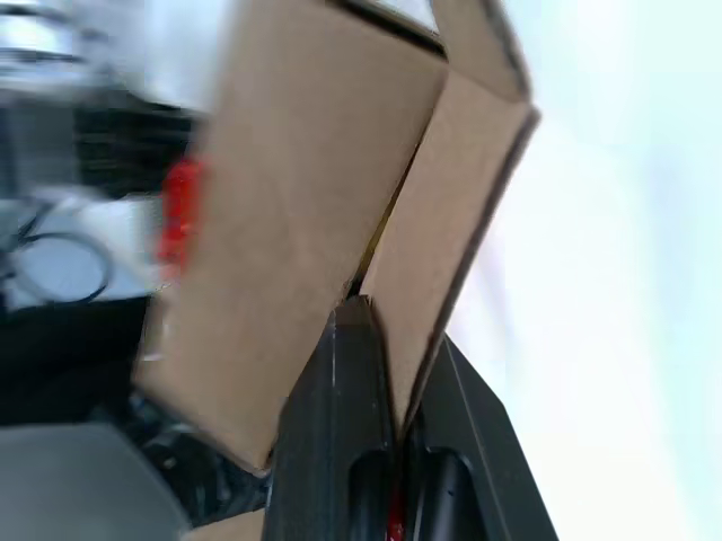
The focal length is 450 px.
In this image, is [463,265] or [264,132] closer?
[463,265]

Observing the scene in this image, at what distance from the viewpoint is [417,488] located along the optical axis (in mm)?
60

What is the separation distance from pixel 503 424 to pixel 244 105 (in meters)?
0.085

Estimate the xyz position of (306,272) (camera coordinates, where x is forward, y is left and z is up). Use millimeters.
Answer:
(106, 11, -1)

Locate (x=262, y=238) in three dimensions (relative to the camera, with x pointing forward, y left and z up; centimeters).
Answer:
(11.0, 2.2, 0.7)

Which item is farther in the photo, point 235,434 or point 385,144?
point 235,434

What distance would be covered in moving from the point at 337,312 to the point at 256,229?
0.134ft

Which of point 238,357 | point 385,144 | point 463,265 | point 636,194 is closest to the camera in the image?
point 463,265

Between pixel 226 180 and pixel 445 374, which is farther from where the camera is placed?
pixel 226 180

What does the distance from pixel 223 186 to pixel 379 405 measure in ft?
0.238

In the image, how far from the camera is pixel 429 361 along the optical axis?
64 millimetres

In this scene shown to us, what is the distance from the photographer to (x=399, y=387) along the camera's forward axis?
0.213 feet

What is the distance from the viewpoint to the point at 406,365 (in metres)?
0.066

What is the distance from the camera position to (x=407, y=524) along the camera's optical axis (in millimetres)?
63

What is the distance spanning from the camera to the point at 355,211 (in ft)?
0.317

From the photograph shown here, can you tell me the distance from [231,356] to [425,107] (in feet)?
0.267

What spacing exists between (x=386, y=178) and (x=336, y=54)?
2.6 centimetres

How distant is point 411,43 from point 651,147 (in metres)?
0.126

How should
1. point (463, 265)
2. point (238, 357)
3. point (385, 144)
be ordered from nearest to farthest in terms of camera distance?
point (463, 265), point (385, 144), point (238, 357)

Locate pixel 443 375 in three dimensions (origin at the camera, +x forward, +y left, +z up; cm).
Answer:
(6.7, -1.4, -1.6)

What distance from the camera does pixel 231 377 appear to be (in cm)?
12.3

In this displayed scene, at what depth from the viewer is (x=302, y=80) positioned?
9.4 cm

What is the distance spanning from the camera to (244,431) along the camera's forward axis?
4.79 inches
